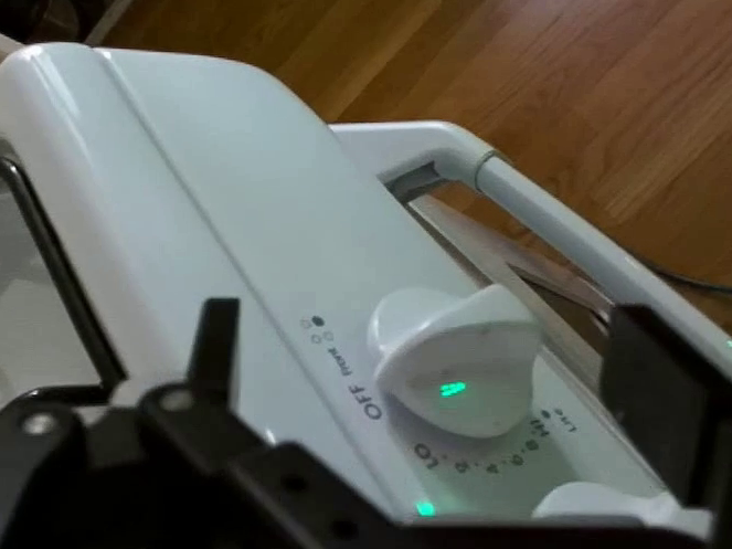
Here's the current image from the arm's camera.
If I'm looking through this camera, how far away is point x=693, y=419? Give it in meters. 0.14 meters
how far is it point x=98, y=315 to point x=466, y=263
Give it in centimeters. 19 centimeters
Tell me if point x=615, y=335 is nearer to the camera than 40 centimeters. yes
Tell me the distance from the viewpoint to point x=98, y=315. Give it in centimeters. 23 centimeters
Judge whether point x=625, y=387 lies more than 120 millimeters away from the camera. yes
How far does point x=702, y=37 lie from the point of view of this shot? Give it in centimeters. 111 centimeters
